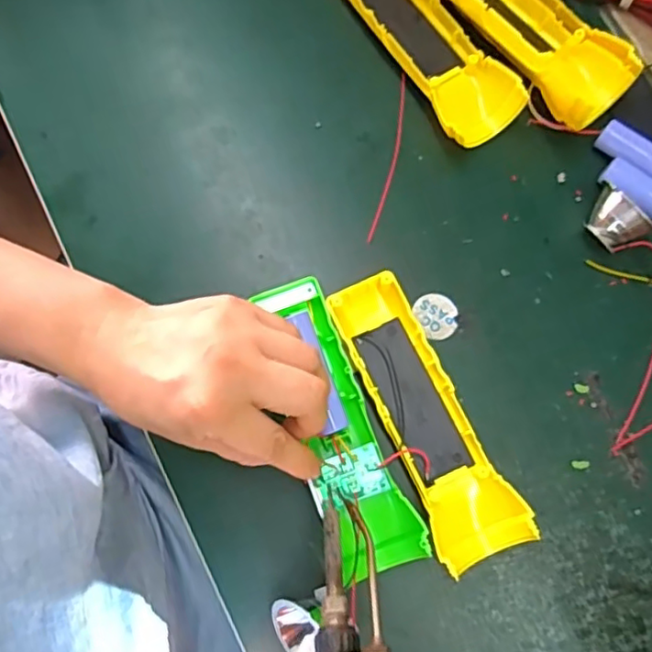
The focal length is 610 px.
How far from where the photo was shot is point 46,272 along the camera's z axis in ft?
0.97

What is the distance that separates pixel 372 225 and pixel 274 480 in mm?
161

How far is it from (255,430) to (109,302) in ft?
0.32

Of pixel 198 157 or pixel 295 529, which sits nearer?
pixel 295 529

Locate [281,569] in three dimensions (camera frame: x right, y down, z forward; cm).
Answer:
(-2.5, 13.3, 33.0)

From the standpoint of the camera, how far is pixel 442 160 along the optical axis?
1.246 ft

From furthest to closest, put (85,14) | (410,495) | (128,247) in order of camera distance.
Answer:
(85,14), (128,247), (410,495)

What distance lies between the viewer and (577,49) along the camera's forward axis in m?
0.37

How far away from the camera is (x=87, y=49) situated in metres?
0.40

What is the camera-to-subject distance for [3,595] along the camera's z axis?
0.19 metres

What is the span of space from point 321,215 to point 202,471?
165 millimetres

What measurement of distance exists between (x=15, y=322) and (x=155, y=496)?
0.17 meters

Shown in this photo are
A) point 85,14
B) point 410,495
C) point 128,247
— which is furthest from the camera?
point 85,14

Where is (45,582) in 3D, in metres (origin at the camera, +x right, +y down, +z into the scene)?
(-0.096, 0.088, 0.206)

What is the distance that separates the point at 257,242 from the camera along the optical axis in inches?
14.47

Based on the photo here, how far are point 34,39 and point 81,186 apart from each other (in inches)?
4.48

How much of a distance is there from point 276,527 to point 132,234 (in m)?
0.19

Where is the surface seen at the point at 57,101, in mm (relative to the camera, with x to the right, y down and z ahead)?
(-169, -141, 383)

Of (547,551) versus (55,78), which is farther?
(55,78)

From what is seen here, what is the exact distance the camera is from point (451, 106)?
37.3cm

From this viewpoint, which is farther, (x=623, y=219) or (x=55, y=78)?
(x=55, y=78)

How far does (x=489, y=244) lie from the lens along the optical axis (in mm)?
369

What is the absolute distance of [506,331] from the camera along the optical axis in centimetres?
35.8
